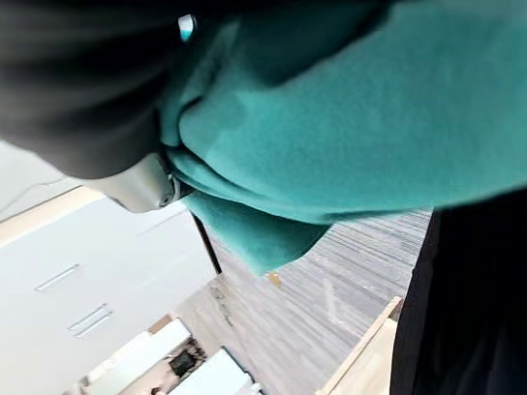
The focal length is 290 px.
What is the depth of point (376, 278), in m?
1.083
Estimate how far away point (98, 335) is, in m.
1.686
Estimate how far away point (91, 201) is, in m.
1.513
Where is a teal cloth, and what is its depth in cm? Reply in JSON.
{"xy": [307, 121], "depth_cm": 7.1}
